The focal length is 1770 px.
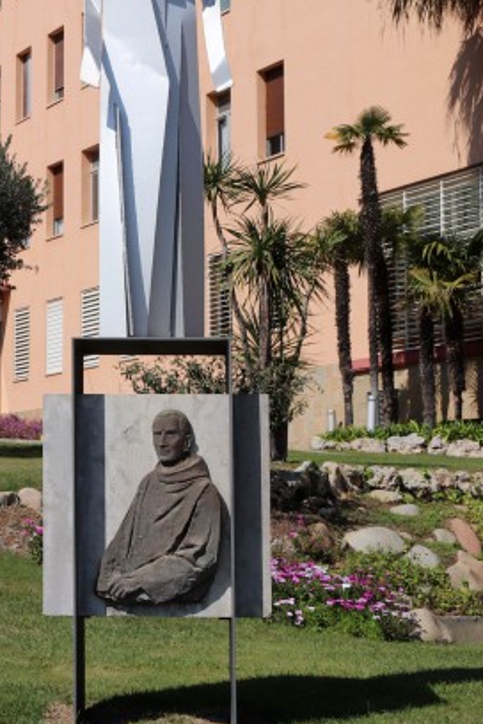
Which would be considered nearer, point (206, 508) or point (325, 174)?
point (206, 508)

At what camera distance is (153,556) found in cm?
925

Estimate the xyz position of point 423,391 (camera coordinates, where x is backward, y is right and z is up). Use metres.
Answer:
(-26.48, 2.68, -0.42)

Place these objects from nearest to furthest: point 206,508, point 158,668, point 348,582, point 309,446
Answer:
point 206,508 → point 158,668 → point 348,582 → point 309,446

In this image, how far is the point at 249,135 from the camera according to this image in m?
32.8

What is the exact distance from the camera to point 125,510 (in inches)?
365

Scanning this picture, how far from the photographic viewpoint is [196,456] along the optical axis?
30.3ft

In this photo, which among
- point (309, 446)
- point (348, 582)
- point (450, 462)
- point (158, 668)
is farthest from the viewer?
point (309, 446)

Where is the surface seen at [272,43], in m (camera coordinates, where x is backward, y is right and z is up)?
(-32.12, 0.58, 5.81)

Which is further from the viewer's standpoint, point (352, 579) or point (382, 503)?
point (382, 503)

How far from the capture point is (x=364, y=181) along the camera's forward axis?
25.7 m

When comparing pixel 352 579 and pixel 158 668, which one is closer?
pixel 158 668

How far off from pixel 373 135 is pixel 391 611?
51.8 ft

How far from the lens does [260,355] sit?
738 inches

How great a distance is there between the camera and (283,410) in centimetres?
1867

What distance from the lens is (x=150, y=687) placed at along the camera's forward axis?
400 inches

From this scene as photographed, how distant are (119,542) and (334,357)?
20517mm

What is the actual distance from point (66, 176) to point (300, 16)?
10691mm

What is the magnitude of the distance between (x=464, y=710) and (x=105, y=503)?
2287 mm

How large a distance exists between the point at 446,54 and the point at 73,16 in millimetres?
15463

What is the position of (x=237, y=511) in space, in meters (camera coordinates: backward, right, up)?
(-9.43, -0.03, -0.79)

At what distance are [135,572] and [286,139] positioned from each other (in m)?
22.9

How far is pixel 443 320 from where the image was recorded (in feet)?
86.2
